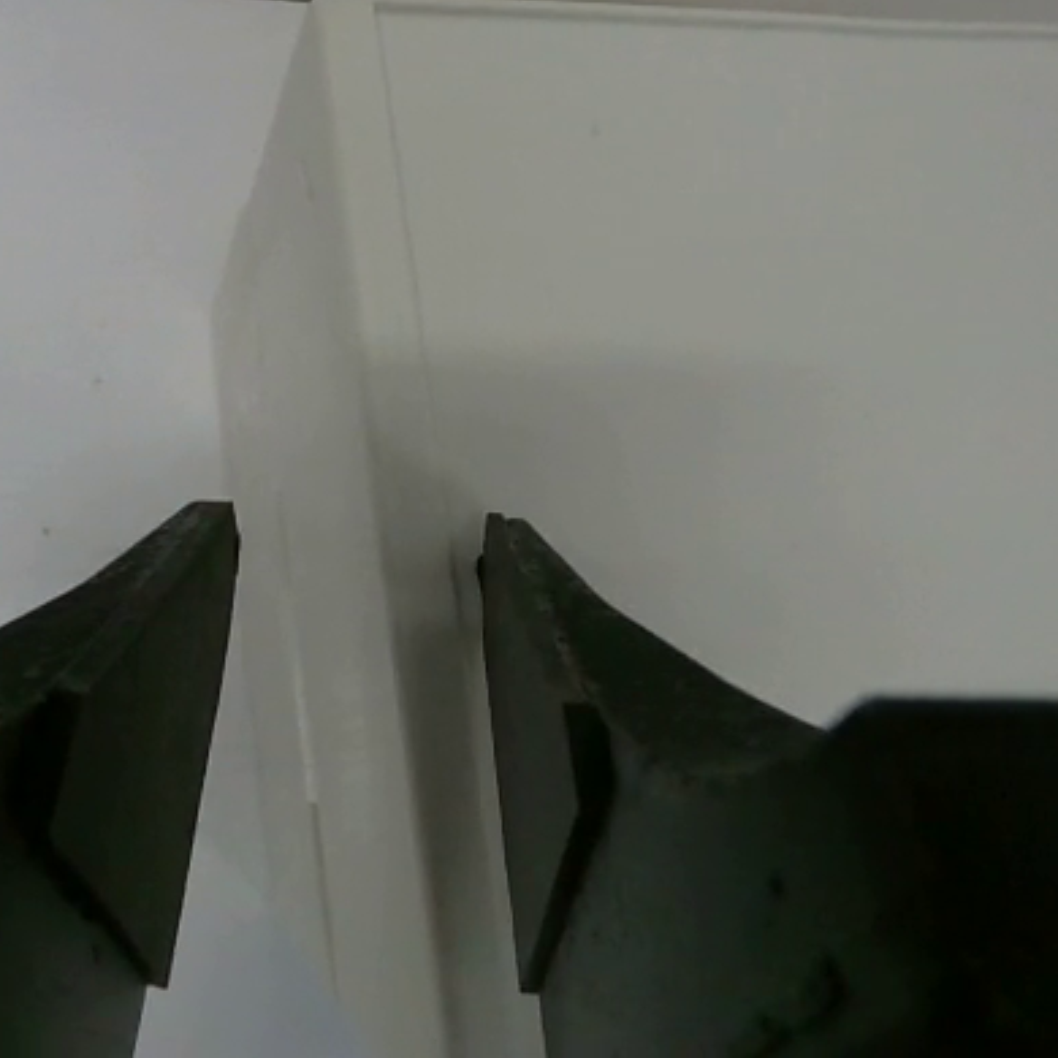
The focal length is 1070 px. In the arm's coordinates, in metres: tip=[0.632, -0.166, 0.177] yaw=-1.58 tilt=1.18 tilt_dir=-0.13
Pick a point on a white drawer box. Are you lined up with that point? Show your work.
White drawer box: pixel (744, 354)
Spot straight below the gripper: (349, 538)
Offset right in the picture ≈ 0.060 m
Offset up in the picture ≈ 0.030 m
Picture right, in the arm's axes = (cos(yaw), sin(yaw)) = (cos(-1.58), sin(-1.58)) = (-0.009, -1.000)
Picture up, in the arm's axes = (-sin(yaw), cos(yaw)) = (1.000, -0.009)
Move = offset right · picture right + offset up · picture up = 0.060 · (-0.009, -1.000) + 0.030 · (1.000, -0.009) = (0.029, -0.060) m
New position = tip + move = (0.632, -0.166) + (0.029, -0.060) = (0.661, -0.226) m
Distance to move = √(0.029² + (-0.060)²) = 0.067 m
Lined up (within 0.02 m)? 0.067 ≥ 0.02, so no
